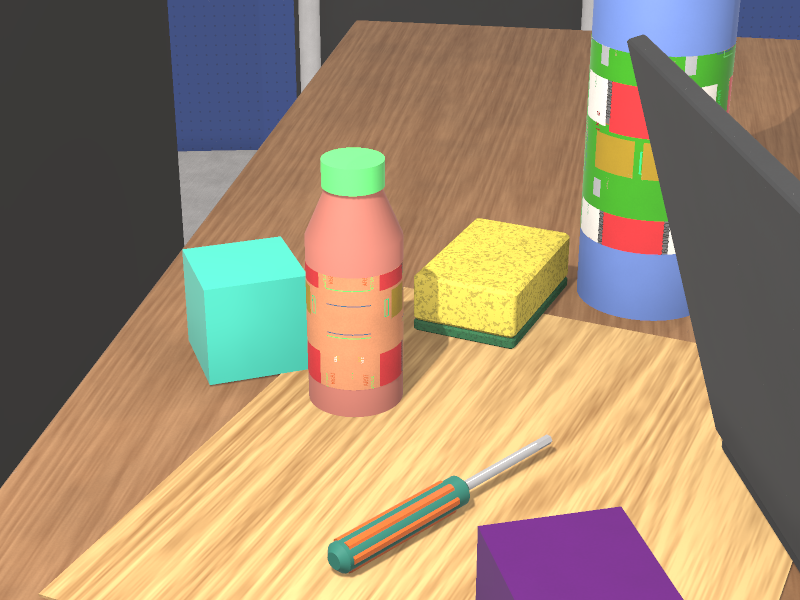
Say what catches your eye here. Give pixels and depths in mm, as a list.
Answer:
- bottle (354, 288): 672 mm
- sponge (491, 282): 764 mm

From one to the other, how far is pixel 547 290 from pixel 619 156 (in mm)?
87

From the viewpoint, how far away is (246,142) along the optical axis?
374.9cm

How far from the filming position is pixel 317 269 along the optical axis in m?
0.676

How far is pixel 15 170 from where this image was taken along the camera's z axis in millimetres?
1096

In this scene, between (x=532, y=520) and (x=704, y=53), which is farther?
(x=704, y=53)

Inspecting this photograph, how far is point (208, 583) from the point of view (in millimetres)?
582

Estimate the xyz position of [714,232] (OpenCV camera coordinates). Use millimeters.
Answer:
(118, -25, 542)

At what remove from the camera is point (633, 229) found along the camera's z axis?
2.557 ft

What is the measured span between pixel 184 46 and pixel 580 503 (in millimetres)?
3144

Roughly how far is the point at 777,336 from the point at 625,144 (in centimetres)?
28.2

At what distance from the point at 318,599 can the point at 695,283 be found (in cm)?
20.5

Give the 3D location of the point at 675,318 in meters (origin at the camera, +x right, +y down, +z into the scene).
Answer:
(0.153, 0.010, 0.802)

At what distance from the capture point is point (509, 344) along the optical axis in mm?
765

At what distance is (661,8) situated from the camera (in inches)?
28.57

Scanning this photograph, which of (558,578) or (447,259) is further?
(447,259)

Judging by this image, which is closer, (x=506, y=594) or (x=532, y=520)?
(x=506, y=594)

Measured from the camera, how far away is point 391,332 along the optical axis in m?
0.691
